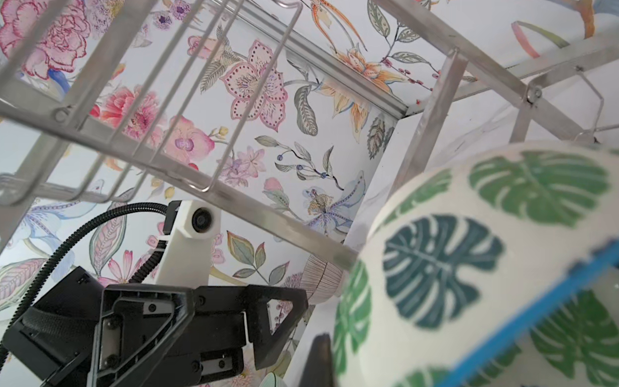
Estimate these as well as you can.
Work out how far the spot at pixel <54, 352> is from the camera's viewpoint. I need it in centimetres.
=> 29.8
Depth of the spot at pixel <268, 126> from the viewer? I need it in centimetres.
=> 72.4
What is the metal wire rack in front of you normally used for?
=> Holding or drying dishes
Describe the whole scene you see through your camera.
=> The view is tilted, with a metal wire rack in front of walls covered in colourful floral patterns. A white item printed with green leaves fills the lower right, close to the camera. At the lower left is a black mechanical arm with a white camera-like device and a ribbed black cable.
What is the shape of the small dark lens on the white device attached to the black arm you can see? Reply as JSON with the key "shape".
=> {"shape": "round"}
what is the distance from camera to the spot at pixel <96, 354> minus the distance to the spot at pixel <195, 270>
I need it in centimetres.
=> -9.3
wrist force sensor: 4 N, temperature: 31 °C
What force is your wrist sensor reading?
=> 4 N
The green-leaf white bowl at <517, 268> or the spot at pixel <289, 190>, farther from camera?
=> spot at pixel <289, 190>
